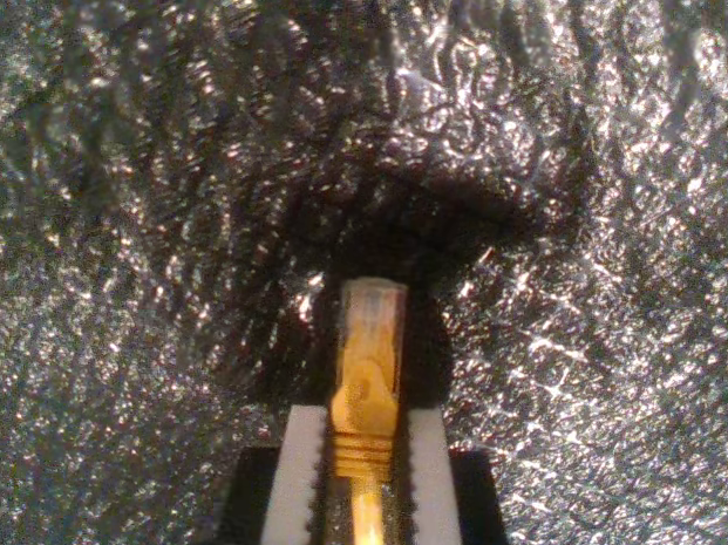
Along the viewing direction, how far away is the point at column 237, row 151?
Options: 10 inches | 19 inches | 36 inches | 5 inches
5 inches
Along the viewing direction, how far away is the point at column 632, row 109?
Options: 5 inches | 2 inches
5 inches
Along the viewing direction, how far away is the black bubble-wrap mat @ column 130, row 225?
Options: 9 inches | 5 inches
5 inches
